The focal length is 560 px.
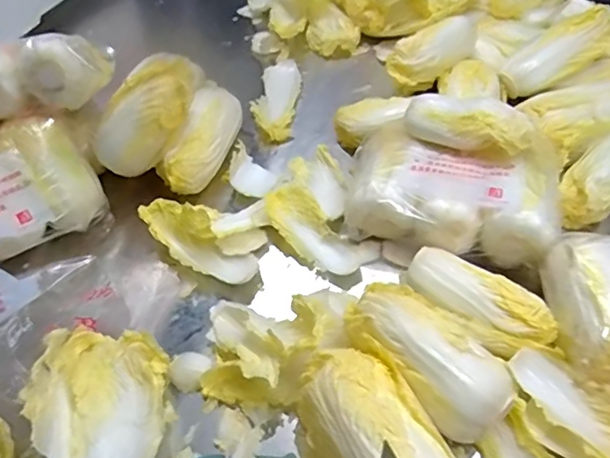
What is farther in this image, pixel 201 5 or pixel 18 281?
pixel 201 5

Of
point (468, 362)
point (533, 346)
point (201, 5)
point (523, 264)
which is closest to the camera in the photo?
point (468, 362)

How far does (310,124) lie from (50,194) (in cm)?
36.6

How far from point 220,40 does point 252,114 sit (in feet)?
0.691

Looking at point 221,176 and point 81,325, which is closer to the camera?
point 81,325

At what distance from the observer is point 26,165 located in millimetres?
515

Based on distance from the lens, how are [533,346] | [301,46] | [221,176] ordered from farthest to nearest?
1. [301,46]
2. [221,176]
3. [533,346]

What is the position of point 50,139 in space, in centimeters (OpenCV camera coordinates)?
(-24.0, -8.5, 52.8)

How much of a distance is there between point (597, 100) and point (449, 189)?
207mm

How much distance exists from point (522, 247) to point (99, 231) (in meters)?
0.409

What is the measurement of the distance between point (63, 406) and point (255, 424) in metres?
0.150

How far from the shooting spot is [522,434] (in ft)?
1.380

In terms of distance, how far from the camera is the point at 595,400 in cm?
42.5

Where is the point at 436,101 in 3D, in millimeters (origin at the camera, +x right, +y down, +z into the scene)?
(125, -121, 531)

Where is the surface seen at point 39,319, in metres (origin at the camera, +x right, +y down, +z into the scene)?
(-0.243, 0.083, 0.511)

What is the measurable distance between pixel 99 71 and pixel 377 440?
417mm

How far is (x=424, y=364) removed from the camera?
1.305 ft

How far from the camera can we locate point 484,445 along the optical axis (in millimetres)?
422

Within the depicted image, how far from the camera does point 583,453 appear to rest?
15.58 inches

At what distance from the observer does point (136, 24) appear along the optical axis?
94.5 cm

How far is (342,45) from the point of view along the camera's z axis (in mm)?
731

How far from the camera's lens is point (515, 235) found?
481mm

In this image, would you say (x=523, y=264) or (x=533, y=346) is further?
(x=523, y=264)
